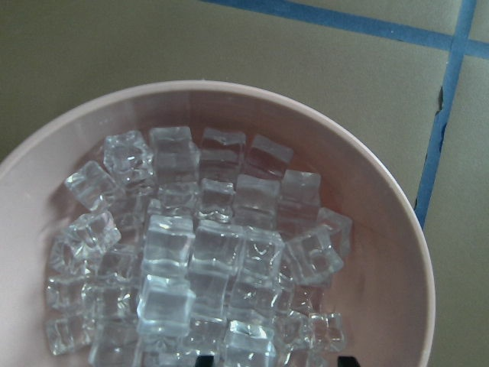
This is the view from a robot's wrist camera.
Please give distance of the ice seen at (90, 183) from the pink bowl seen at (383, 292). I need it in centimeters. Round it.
Approximately 16 cm.
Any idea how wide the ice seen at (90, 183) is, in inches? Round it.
Approximately 1 in.
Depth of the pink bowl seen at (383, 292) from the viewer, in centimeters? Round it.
Approximately 18 cm.
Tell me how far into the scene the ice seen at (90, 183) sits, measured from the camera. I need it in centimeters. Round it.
Approximately 18 cm.
